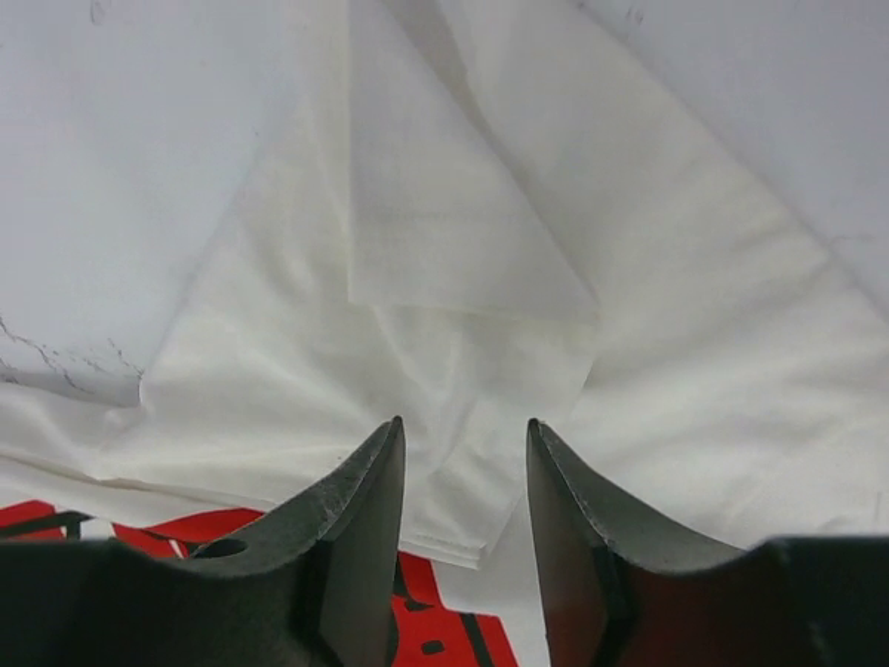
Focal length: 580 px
How far must the jaws travel forward to reach the level of the cloth located at [706, 356]? 1.3 in.
Does the extended centerline of the gripper come within 2 in of the cloth located at [706, 356]? Nope.
